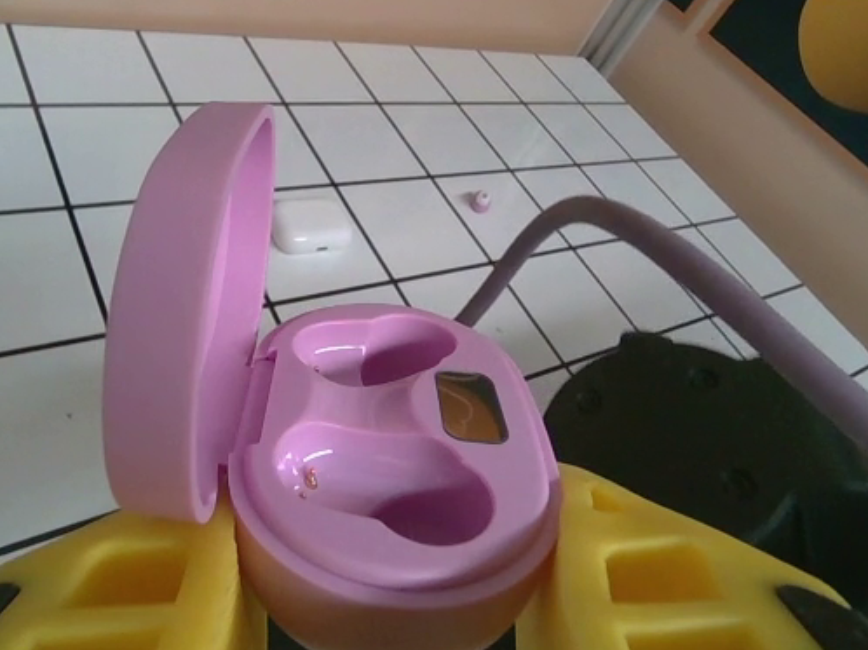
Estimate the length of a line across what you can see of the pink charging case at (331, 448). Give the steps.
Physical size ≈ 5.7 cm
Edges: (127, 235), (506, 630)
Size in pixels = √((506 − 127)² + (630 − 235)²) = 547 px
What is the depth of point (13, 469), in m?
0.32
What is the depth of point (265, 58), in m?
0.63
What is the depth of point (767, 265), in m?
0.73
